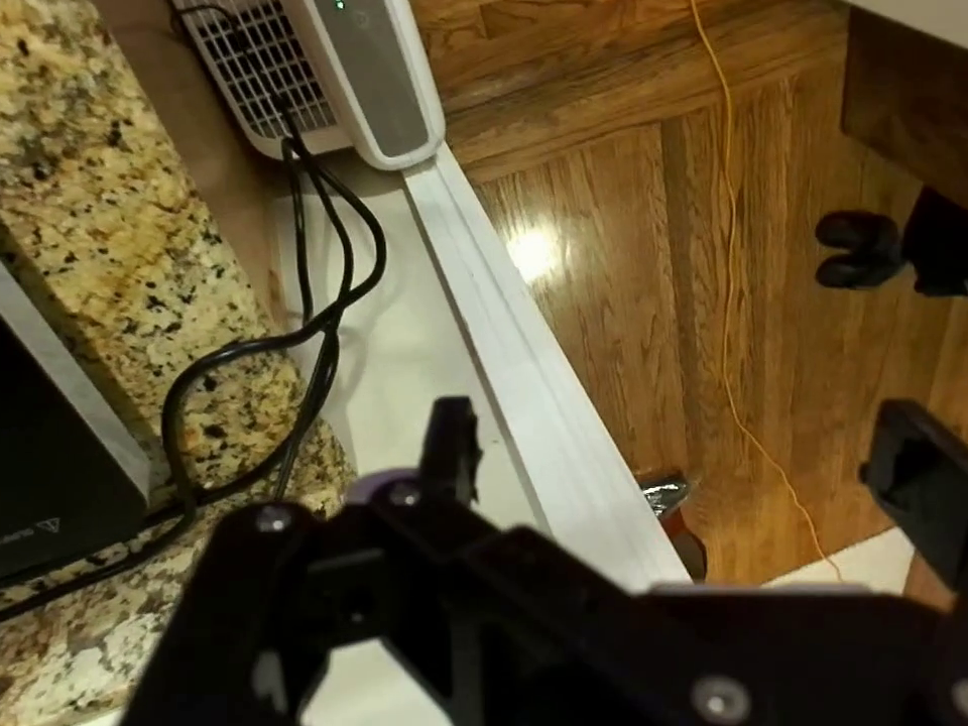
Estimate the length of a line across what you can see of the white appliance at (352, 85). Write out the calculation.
Real size ≈ 25.8 cm
Edge pixels: (218, 85), (434, 85)
Size in the image = 434 - 218 = 216 px
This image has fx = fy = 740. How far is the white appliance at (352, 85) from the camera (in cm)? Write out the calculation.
Distance from the camera = focal length × real size / size in the image = 740 × 25.8 / 216 = 88.4 cm
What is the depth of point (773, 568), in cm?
308.0
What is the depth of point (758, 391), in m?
2.35
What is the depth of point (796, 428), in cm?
254.6
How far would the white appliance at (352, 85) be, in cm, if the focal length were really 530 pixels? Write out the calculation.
Distance from the camera = focal length × real size / size in the image = 530 × 25.8 / 216 = 63.3 cm
